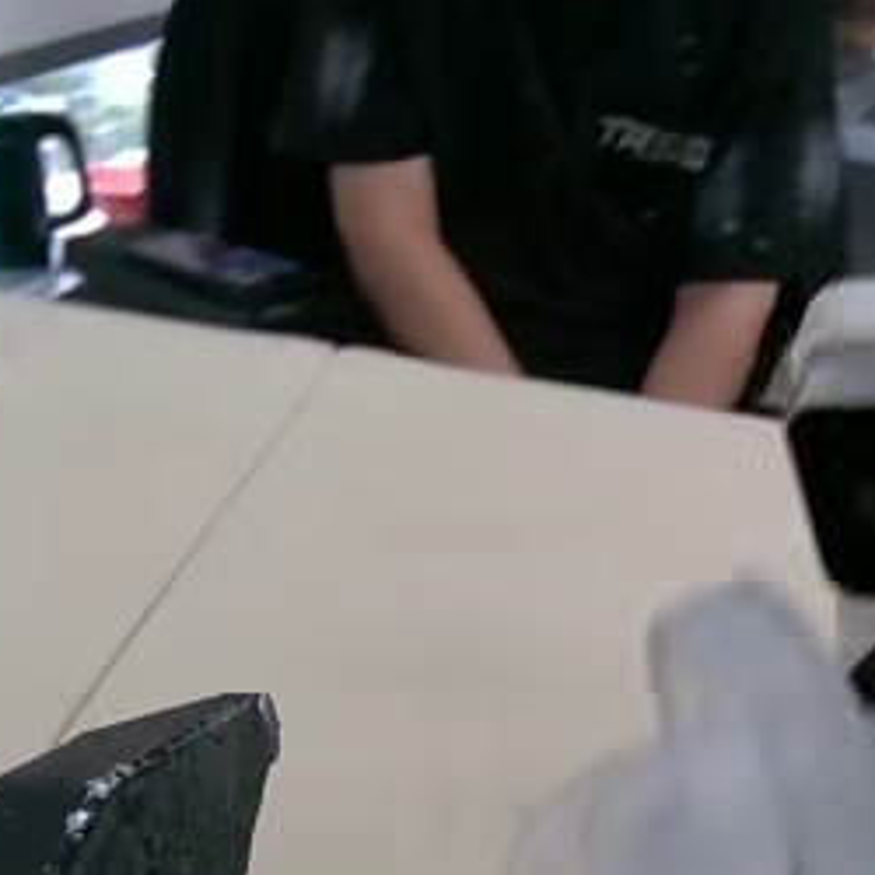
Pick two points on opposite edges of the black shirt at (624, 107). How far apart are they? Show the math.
Actual size ≈ 41.9 cm
Edge pixels: (289, 102), (831, 111)
Apparent size = √((831 - 289)² + (111 - 102)²) = 542 px
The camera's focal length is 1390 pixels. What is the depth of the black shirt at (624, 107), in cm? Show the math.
Depth = focal length × actual size / apparent size = 1390 × 41.9 / 542 = 107.5 cm
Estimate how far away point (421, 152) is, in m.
1.056
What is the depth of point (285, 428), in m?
0.636
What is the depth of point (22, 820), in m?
0.073
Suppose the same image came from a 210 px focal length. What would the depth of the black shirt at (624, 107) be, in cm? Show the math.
Depth = focal length × actual size / apparent size = 210 × 41.9 / 542 = 16.2 cm
